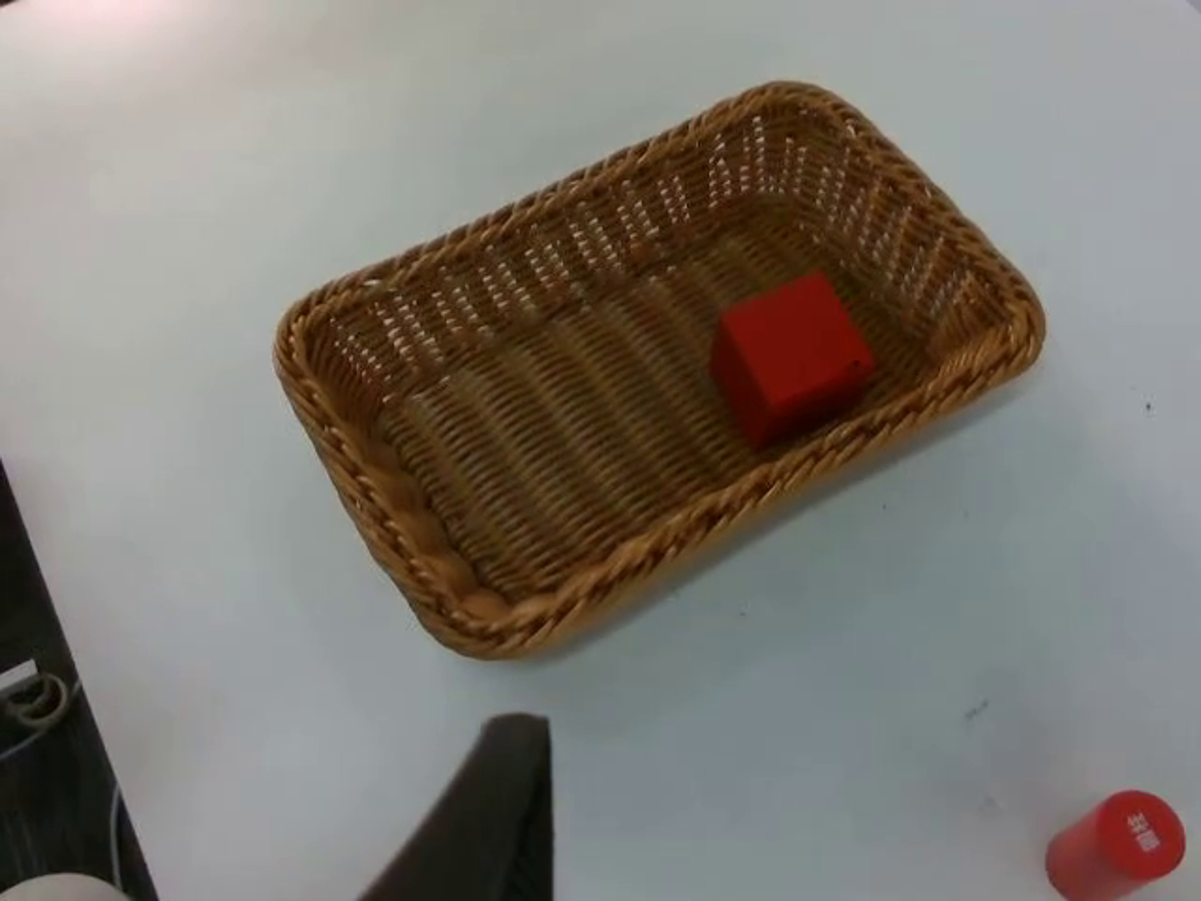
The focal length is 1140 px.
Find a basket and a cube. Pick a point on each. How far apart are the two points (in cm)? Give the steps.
Basket: pixel (378, 479), depth ≈ 46.6 cm
Cube: pixel (792, 353), depth ≈ 48.1 cm
Difference across the image ≈ 17.9 cm
Depth difference = 48.1 - 46.6 = 1.5 cm
Distance = √(difference across the image² + depth difference²) = √(17.9² + 1.5²) = 18.0 cm
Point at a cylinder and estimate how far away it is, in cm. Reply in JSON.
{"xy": [1117, 843], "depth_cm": 38.2}
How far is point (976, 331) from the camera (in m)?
0.515
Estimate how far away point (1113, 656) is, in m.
0.479
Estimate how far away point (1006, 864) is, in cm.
43.8
